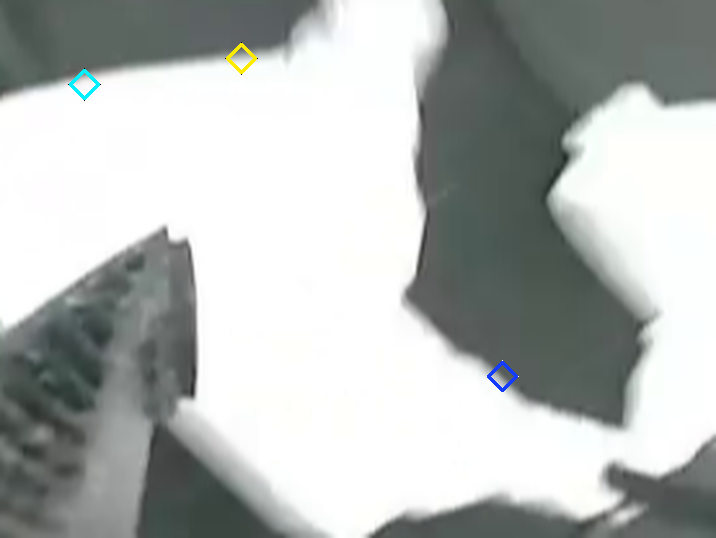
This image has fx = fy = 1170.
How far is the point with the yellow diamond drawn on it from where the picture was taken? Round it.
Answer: 0.18 meters
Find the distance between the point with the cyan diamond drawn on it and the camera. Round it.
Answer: 0.16 meters
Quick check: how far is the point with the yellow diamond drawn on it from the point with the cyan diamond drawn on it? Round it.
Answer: 0.03 meters
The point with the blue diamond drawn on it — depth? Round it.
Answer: 0.20 meters
